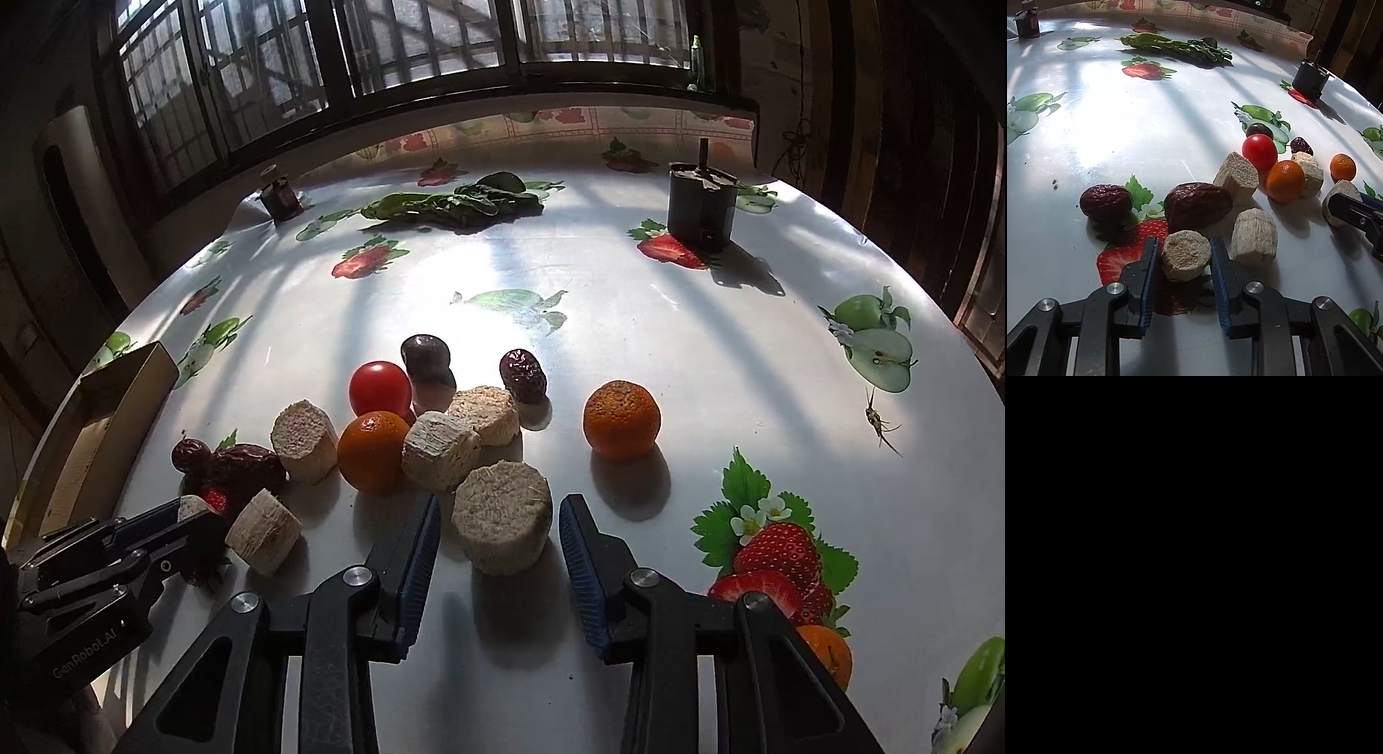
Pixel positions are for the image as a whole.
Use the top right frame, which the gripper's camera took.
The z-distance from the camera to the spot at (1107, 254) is 12 centimeters.
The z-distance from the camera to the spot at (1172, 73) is 28 centimeters.
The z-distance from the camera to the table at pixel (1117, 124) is 19 centimeters.
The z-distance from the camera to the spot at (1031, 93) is 20 centimeters.
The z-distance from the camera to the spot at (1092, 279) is 11 centimeters.
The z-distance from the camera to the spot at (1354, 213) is 14 centimeters.
